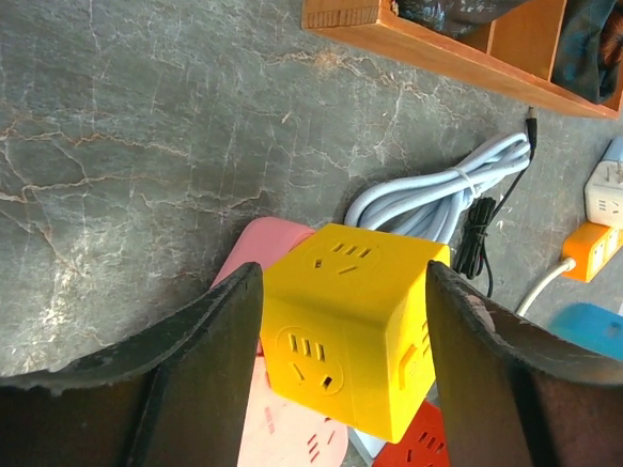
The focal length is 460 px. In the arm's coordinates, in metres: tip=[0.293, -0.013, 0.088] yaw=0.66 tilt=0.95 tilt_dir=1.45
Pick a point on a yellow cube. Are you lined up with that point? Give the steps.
Yellow cube: at (345, 330)
Going straight down, the gripper lands at: (215, 220)
Error right in the picture ≈ 0.001 m
Error up in the picture ≈ -0.023 m
Picture right, in the arm's axes = (cos(yaw), sin(yaw)) = (cos(0.66), sin(0.66)) = (0.790, 0.613)
Picture up, in the arm's axes = (-sin(yaw), cos(yaw)) = (-0.613, 0.790)
Move = error right × picture right + error up × picture up = 0.001 × (0.790, 0.613) + (-0.023) × (-0.613, 0.790) = (0.015, -0.018) m
Goal = tip + move = (0.293, -0.013) + (0.015, -0.018) = (0.308, -0.031) m
Distance to move = √(0.015² + (-0.018)²) = 0.023 m
Lined up (within 0.02 m)? 0.023 ≥ 0.02, so no
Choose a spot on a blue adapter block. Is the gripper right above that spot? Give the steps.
Blue adapter block: at (591, 327)
Going straight down, the gripper lands at: (215, 220)
Error right in the picture ≈ 0.063 m
Error up in the picture ≈ -0.023 m
Picture right, in the arm's axes = (cos(yaw), sin(yaw)) = (cos(0.66), sin(0.66)) = (0.790, 0.613)
Picture up, in the arm's axes = (-sin(yaw), cos(yaw)) = (-0.613, 0.790)
Move = error right × picture right + error up × picture up = 0.063 × (0.790, 0.613) + (-0.023) × (-0.613, 0.790) = (0.064, 0.020) m
Goal = tip + move = (0.293, -0.013) + (0.064, 0.020) = (0.357, 0.007) m
Distance to move = √(0.064² + 0.020²) = 0.067 m
Lined up (within 0.02 m)? 0.067 ≥ 0.02, so no
